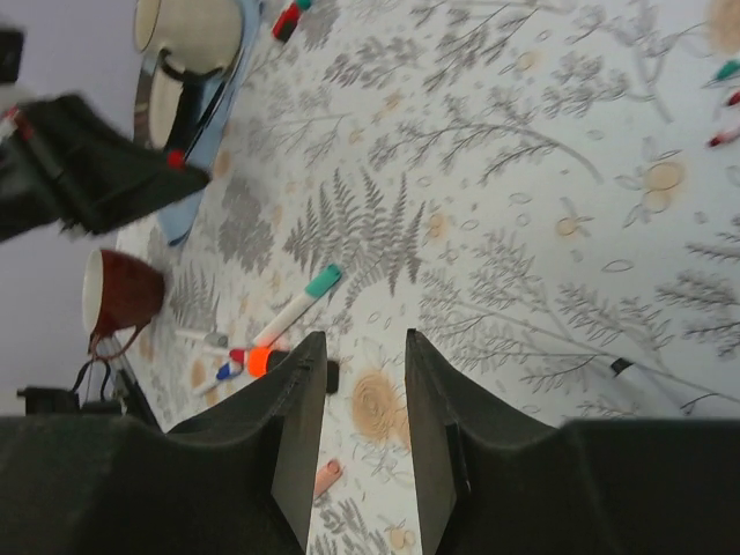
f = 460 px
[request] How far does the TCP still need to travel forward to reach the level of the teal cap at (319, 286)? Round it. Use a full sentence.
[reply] Only counting the approach direction, the teal cap at (319, 286) is forward of the fingertip plane by 0.13 meters.
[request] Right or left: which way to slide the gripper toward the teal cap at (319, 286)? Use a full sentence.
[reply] The lateral correction needed for the teal cap at (319, 286) is to the left.
